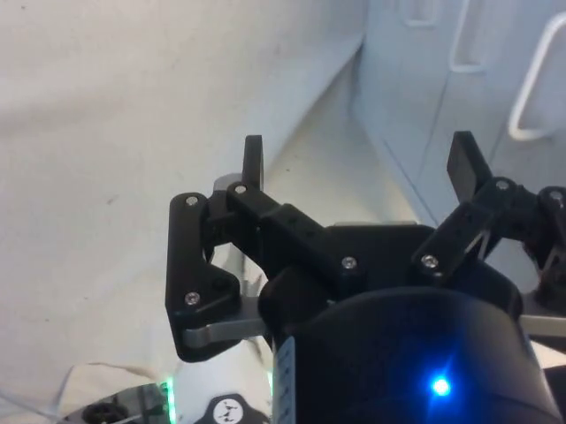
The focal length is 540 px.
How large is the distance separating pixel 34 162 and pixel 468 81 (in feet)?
1.390

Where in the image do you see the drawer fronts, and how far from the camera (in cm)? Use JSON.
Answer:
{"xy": [424, 115], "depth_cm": 42.3}

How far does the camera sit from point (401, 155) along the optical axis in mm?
474

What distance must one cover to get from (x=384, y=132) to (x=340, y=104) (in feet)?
0.293

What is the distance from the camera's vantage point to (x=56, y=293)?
675 mm

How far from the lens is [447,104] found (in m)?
0.387

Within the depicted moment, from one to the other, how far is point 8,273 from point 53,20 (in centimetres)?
31.6

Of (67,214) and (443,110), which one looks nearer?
(443,110)

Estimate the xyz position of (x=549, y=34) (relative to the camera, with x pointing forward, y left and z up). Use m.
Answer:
(0.243, -0.119, 0.084)

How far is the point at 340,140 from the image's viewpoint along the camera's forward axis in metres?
0.611

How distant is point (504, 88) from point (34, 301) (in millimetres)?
594

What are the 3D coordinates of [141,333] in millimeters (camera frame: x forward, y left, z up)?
(750, 200, -156)

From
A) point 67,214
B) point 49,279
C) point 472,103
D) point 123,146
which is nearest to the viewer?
point 472,103

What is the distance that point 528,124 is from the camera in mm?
286

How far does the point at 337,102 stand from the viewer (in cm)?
57.7

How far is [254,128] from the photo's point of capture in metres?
0.573

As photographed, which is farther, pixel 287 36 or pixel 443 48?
pixel 287 36

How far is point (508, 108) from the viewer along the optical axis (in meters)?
0.317
